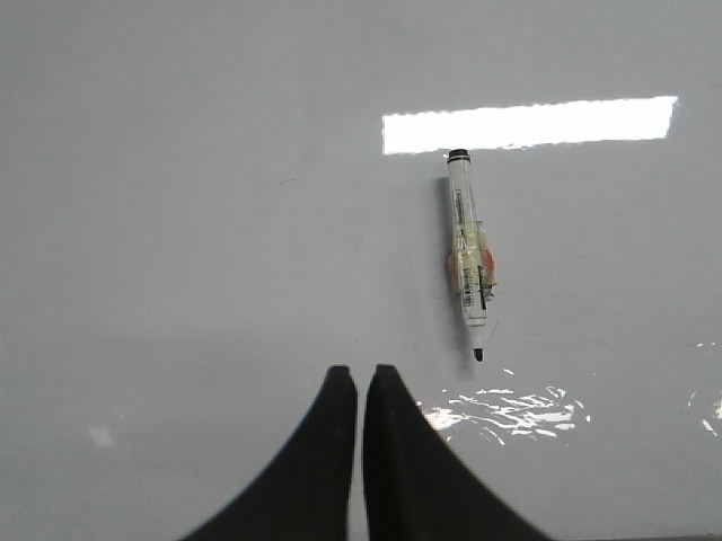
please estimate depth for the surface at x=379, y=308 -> 36.9 centimetres.
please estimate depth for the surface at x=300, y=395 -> 35.6 centimetres.
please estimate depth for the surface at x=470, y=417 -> 35.3 centimetres.
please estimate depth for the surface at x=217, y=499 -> 34.2 centimetres.
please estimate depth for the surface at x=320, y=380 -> 35.8 centimetres.
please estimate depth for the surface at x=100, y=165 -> 38.9 centimetres.
